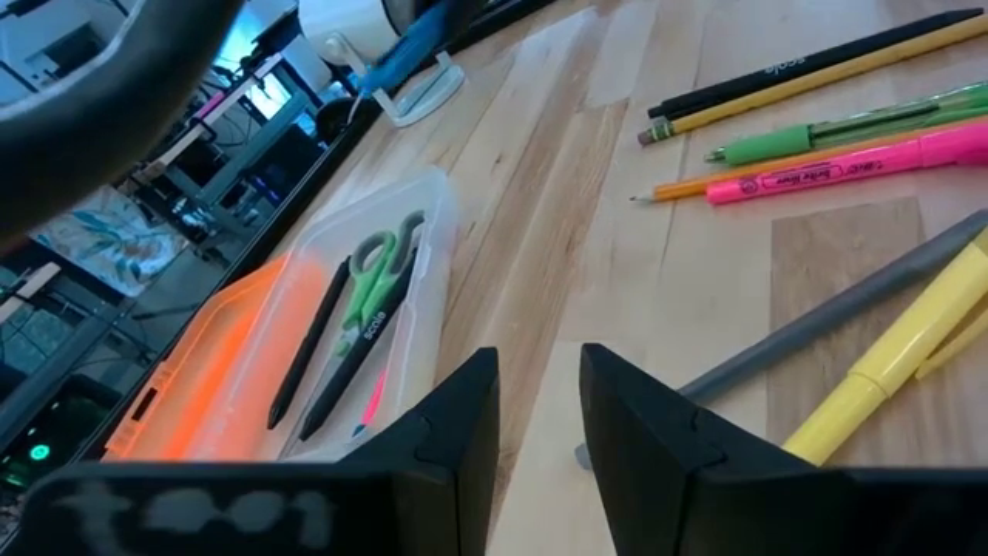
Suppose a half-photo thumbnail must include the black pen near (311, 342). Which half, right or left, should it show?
left
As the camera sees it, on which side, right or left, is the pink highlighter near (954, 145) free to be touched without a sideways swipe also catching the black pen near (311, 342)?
right
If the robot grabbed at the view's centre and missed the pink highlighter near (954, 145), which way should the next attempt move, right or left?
right
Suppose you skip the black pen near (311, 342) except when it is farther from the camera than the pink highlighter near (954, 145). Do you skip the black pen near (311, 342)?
no
